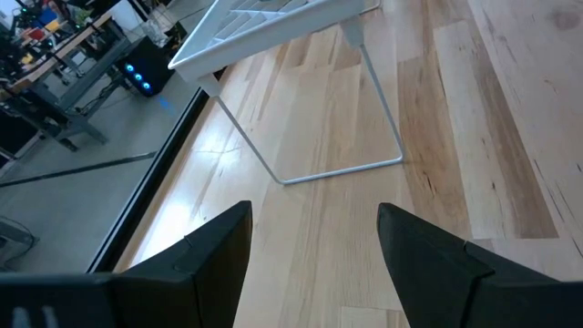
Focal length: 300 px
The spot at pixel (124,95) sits three hundred thirty-seven centimetres from the camera.
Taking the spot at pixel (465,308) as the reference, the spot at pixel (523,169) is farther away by fifteen centimetres.
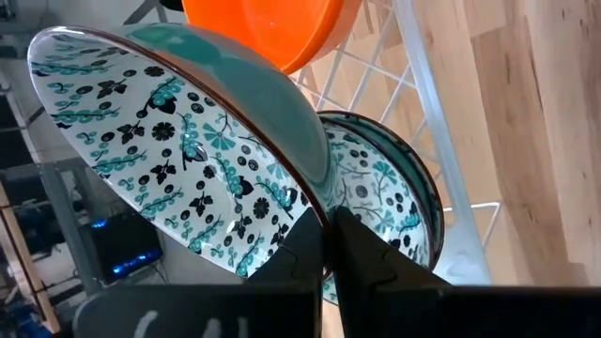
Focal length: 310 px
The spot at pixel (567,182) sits twenty-seven centimetres from the camera.
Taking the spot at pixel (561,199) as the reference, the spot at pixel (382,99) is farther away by seven centimetres.
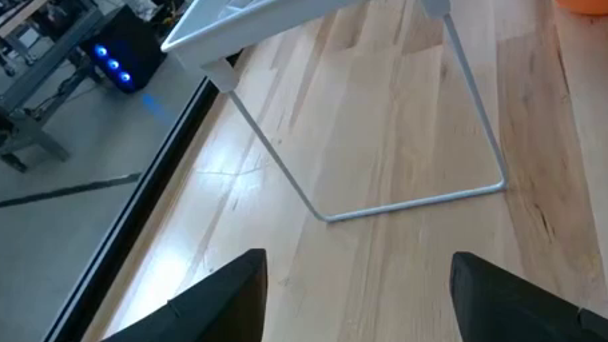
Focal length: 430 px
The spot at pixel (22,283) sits two hundred three centimetres from the camera.
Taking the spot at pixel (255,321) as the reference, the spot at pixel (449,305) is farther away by thirteen centimetres.
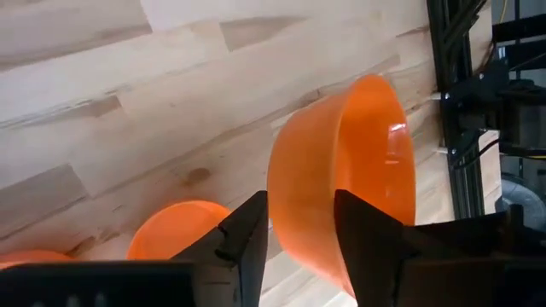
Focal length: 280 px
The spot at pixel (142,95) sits twenty-eight centimetres from the camera.
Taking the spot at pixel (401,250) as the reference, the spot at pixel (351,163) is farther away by sixteen centimetres.
